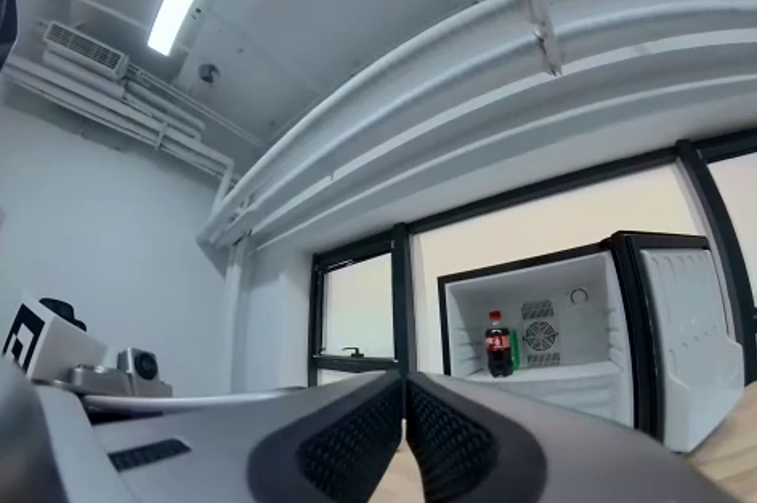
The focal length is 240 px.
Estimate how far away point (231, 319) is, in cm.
184.3
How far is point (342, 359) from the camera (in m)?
1.57
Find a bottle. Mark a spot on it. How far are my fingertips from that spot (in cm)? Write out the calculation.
Where the fingertips would meet: pixel (393, 369), depth: about 10.7 cm
Bottle: pixel (499, 343), depth: about 53.7 cm
Forward = object depth - fingertip depth = 53.7 - 10.7 = 43.0 cm
Right of the fingertips: about 22.3 cm
Down from the fingertips: about 15.7 cm
Total distance = sqrt(forward^2 + right^2 + down^2) = sqrt(43.0^2 + 22.3^2 + 15.7^2) = 50.9 cm
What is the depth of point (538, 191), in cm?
116.4
